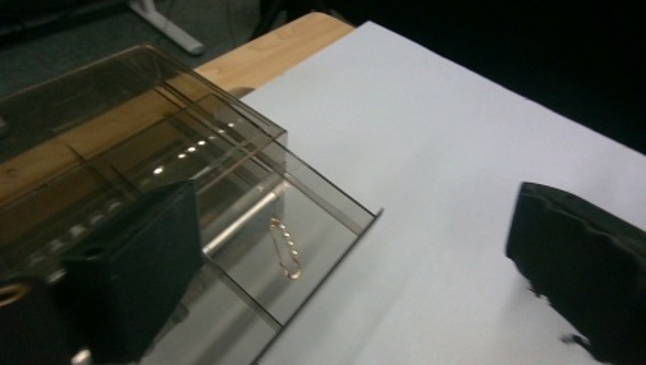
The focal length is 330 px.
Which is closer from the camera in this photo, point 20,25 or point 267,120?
point 267,120

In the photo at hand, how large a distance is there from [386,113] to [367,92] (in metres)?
0.040

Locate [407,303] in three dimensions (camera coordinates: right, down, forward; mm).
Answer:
(65, 93, 253)

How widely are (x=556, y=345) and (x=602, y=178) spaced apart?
0.218 m

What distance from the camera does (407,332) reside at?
24.1cm

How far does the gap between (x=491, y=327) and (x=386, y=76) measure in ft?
1.009

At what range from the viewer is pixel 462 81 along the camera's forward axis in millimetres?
443

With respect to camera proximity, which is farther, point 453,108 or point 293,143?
point 453,108

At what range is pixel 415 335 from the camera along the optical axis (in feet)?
0.788

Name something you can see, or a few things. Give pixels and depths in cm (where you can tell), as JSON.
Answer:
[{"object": "small gold safety pin", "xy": [285, 248], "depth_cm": 26.8}, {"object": "metallic rod", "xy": [243, 219]}]

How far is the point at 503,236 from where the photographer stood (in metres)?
0.302

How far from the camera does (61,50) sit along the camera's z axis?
1.261 metres

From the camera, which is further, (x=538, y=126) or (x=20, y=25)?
(x=20, y=25)

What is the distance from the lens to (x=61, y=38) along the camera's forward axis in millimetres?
1301

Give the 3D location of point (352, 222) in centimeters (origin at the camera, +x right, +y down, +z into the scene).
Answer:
(2.4, 3.3, 27.2)

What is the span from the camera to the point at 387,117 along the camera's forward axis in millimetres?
379

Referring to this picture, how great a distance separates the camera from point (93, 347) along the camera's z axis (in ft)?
0.200

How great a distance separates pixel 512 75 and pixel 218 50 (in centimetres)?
115.4
